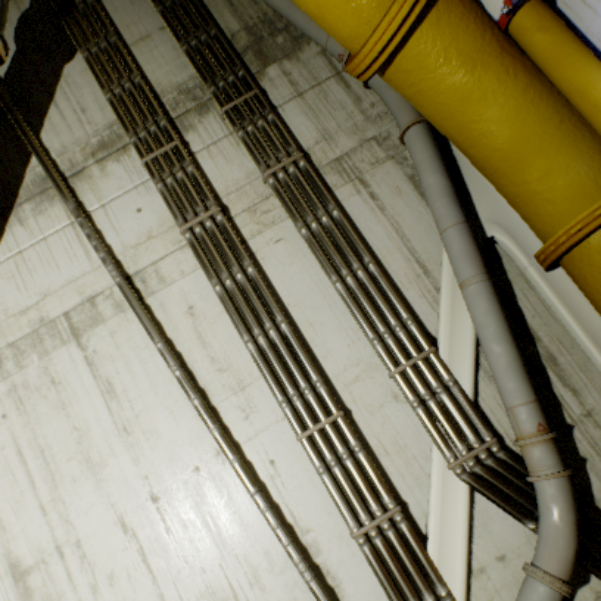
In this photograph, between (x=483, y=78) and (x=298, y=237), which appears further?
(x=298, y=237)

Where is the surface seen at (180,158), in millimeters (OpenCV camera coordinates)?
(-1142, -1318, 4657)

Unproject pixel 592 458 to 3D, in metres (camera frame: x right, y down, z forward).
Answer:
(2.28, 1.25, 3.56)

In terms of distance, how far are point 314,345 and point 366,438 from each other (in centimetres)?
90

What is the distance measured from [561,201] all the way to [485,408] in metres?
1.64

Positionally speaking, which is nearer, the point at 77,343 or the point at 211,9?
the point at 77,343

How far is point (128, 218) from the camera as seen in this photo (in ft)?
15.2

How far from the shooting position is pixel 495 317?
3.61 meters

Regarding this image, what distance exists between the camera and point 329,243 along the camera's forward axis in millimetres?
4207

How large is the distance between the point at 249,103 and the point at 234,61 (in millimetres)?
531

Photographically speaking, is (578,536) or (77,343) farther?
(77,343)

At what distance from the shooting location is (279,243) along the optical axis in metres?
4.41

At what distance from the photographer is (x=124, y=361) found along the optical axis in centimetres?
416

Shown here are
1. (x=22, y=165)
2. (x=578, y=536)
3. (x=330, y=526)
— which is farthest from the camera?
(x=22, y=165)

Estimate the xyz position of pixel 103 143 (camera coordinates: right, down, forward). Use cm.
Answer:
(-198, -155, 496)

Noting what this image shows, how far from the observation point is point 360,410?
151 inches

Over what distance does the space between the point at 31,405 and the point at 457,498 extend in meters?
3.69

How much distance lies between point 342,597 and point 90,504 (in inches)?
86.3

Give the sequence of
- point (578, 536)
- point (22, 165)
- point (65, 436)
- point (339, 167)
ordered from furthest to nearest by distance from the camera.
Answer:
point (22, 165), point (339, 167), point (65, 436), point (578, 536)

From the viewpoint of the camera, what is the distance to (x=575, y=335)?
12.6 ft

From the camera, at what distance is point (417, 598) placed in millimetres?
3216

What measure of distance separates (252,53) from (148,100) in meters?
1.18

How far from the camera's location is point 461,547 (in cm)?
334
